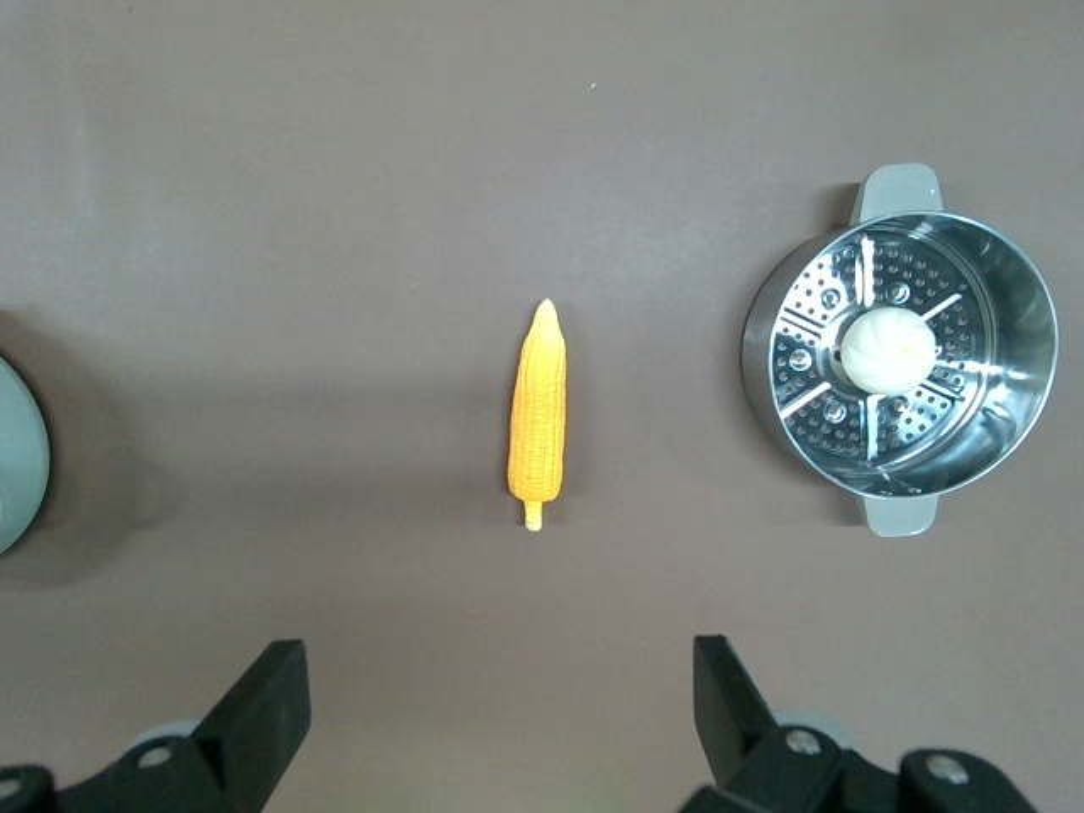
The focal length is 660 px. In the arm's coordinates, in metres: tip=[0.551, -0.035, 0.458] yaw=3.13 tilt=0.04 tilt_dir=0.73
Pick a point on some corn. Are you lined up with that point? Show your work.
Corn: at (536, 439)
Where the gripper would land: (542, 409)
Offset right in the image ≈ -0.006 m
Offset up in the image ≈ -0.027 m
Image right, in the arm's axes = (cos(yaw), sin(yaw)) = (cos(3.13), sin(3.13)) = (-1.000, 0.012)
Image up, in the arm's axes = (-sin(yaw), cos(yaw)) = (-0.012, -1.000)
Move = offset right * image right + offset up * image up = -0.006 * (-1.000, 0.012) + (-0.027) * (-0.012, -1.000) = (0.006, 0.027) m
Goal = tip + move = (0.551, -0.035) + (0.006, 0.027) = (0.557, -0.008) m
Length of the move = sqrt(0.006^2 + 0.027^2) = 0.028 m
Lined up (within 0.02 m)? 0.028 >= 0.02, so no
